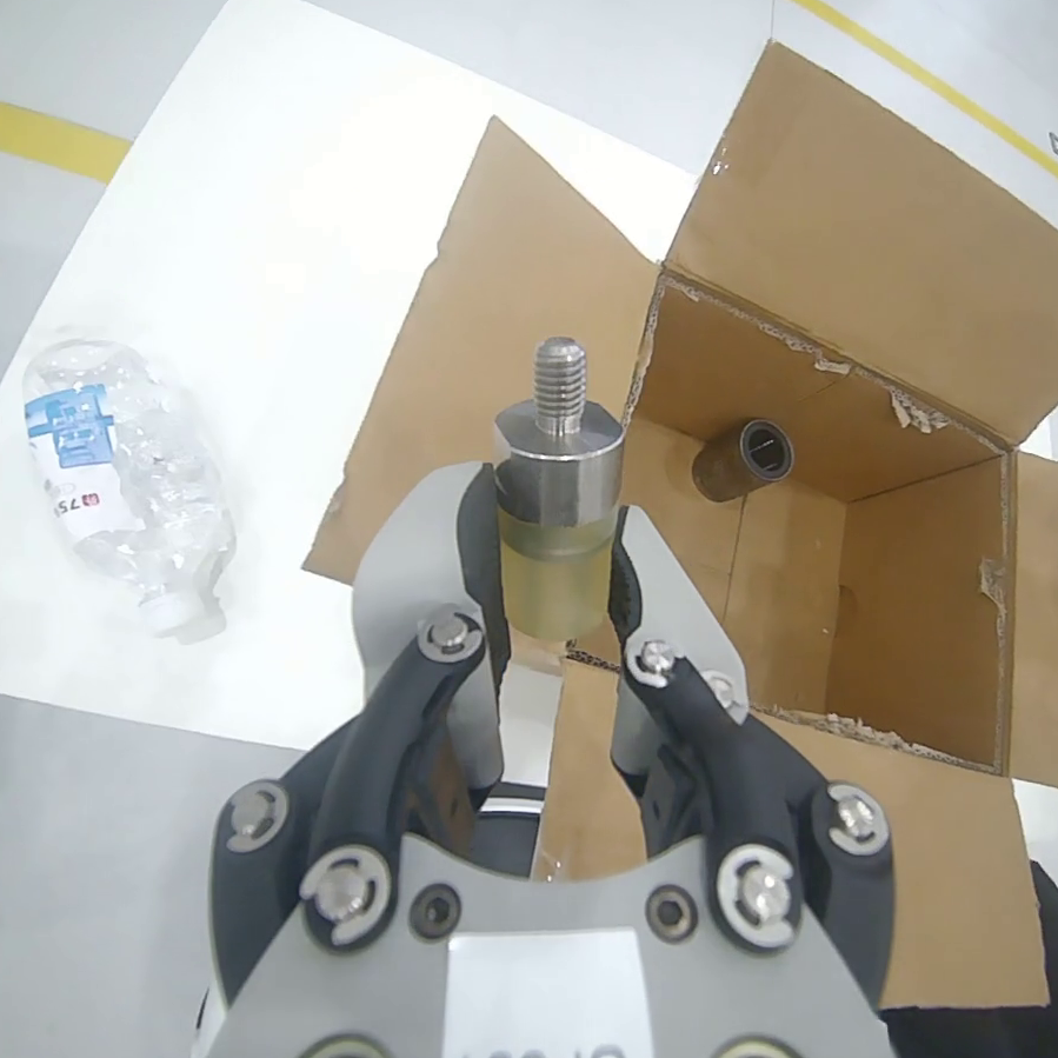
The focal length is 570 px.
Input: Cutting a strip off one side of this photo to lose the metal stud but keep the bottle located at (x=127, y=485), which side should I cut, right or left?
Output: Right
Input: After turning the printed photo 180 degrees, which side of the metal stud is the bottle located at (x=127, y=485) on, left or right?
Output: Right
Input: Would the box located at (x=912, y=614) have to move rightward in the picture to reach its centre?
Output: No
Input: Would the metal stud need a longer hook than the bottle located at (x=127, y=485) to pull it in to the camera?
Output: No
